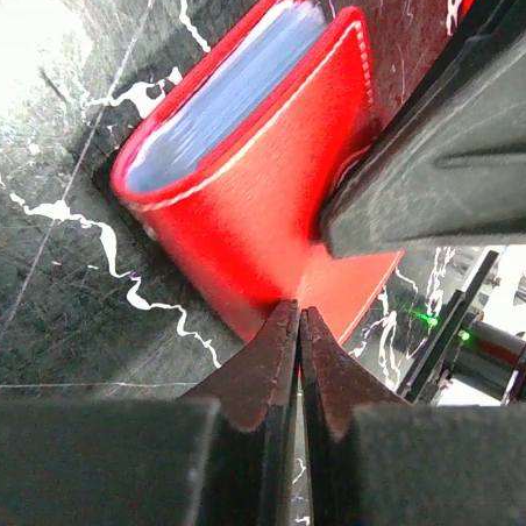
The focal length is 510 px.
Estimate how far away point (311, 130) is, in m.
0.12
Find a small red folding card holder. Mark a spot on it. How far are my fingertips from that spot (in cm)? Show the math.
Where the fingertips would meet: at (296, 311), depth ≈ 14.9 cm
Small red folding card holder: at (229, 218), depth ≈ 11.5 cm
Ahead = object depth - fingertip depth = 11.5 - 14.9 = -3.4 cm
Right of the fingertips ≈ -1.5 cm
Down from the fingertips ≈ -2.5 cm
Straight-line distance = √(ahead² + right² + down²) = √((-3.4)² + (-1.5)² + (-2.5)²) = 4.5 cm
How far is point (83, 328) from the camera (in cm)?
12.0
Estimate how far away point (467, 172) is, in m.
0.14
